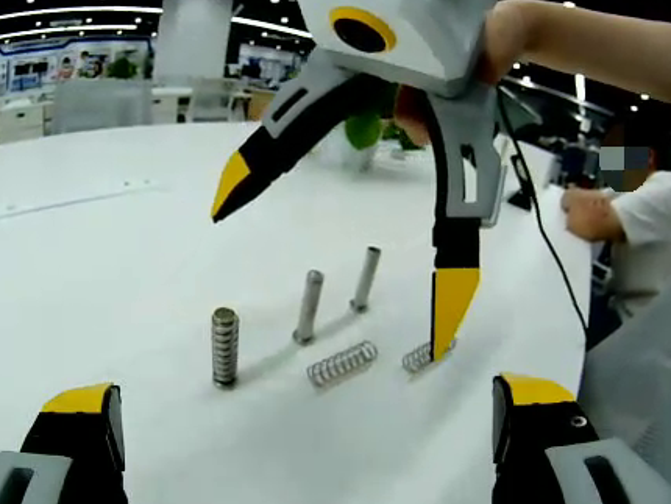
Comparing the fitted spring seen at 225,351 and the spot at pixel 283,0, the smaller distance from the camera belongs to the fitted spring seen at 225,351.
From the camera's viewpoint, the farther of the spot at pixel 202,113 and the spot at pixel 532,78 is the spot at pixel 532,78.
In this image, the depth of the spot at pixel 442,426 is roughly 0.2m.
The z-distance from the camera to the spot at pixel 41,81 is 3.3m.
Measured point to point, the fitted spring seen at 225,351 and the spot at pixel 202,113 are 3.1m apart.
